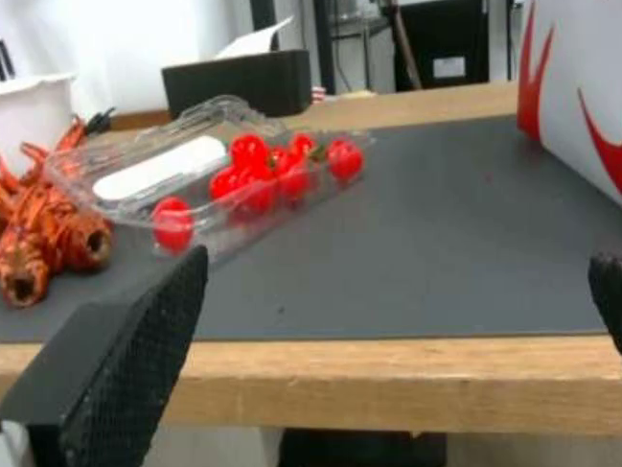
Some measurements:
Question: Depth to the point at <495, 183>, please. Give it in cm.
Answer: Approx. 36.4 cm

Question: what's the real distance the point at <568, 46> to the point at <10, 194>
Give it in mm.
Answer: Approx. 512 mm

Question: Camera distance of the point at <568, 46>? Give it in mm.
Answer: Approx. 307 mm

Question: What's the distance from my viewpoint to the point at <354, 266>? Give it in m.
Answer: Approx. 0.292 m

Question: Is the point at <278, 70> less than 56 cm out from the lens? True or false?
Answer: False

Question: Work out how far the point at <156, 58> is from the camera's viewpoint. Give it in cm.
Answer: Approx. 90.1 cm

